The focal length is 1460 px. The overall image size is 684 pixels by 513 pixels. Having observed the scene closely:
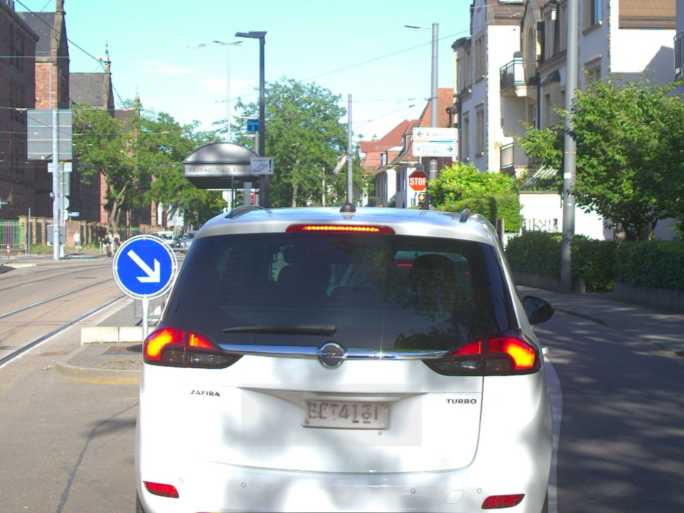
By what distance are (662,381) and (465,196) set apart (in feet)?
135

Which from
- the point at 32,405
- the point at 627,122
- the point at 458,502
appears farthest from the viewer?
the point at 627,122

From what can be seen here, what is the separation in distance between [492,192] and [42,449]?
4760 cm

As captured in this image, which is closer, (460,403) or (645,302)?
(460,403)

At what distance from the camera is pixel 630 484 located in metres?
9.39

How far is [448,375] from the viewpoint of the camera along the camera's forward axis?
18.9 ft

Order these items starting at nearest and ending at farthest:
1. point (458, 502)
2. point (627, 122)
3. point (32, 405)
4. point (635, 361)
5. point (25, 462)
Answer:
1. point (458, 502)
2. point (25, 462)
3. point (32, 405)
4. point (635, 361)
5. point (627, 122)

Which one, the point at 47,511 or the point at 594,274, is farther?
the point at 594,274

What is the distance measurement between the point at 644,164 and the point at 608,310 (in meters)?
4.61

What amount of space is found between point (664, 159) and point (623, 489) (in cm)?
2212

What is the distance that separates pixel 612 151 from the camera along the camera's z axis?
3479cm

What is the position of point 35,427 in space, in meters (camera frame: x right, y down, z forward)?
(-2.37, 1.32, 11.32)

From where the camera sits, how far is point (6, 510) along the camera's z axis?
8063mm

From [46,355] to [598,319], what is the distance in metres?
12.0

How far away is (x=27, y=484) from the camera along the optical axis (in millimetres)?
8868

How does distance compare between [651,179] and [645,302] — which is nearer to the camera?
[645,302]

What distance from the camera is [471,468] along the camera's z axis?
5.81 meters

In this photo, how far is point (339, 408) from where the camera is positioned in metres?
5.86

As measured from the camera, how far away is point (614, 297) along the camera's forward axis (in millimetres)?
31811

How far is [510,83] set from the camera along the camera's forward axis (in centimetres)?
6690

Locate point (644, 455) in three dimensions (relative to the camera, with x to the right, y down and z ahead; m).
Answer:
(2.18, 1.43, 10.58)

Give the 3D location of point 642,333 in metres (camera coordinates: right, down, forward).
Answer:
(4.69, 1.19, 22.94)

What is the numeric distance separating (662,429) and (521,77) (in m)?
54.2
